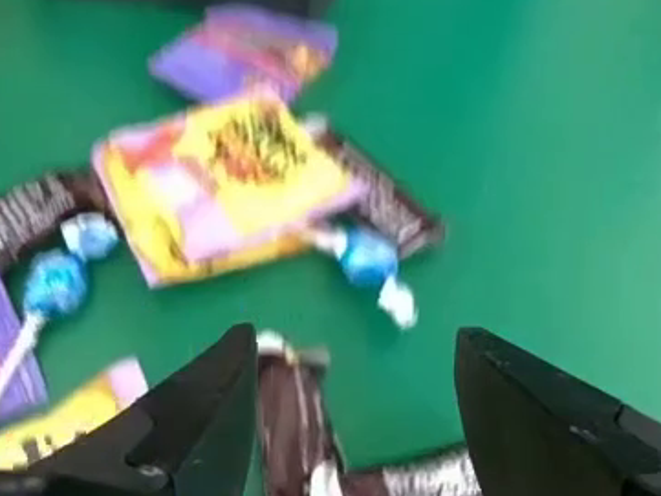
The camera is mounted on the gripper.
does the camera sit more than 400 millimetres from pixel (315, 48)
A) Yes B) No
B)

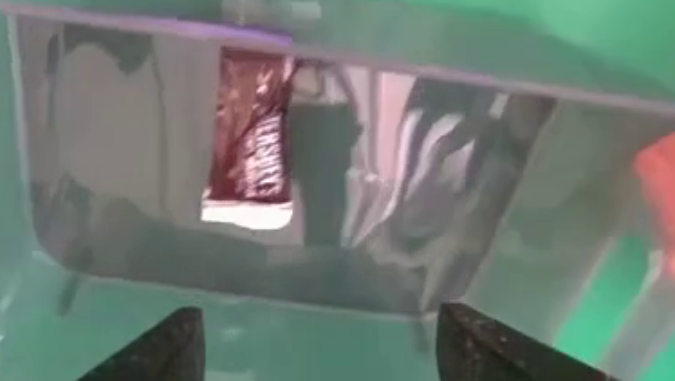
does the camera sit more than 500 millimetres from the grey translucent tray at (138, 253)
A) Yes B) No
B)

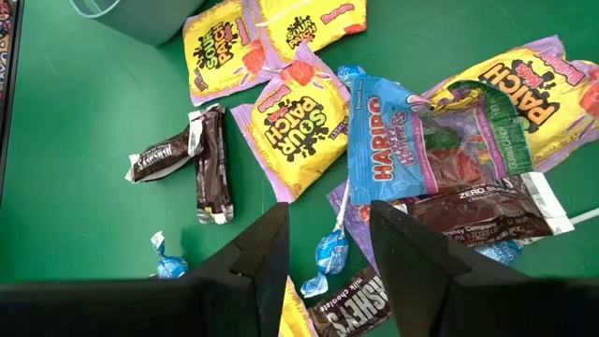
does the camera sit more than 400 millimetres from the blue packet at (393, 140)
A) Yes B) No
B)

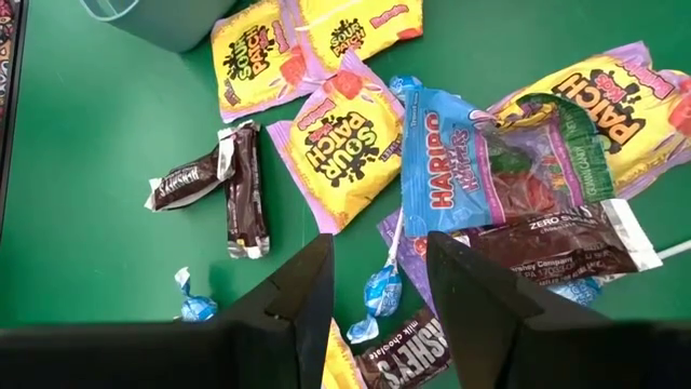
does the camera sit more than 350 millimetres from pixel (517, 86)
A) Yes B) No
B)

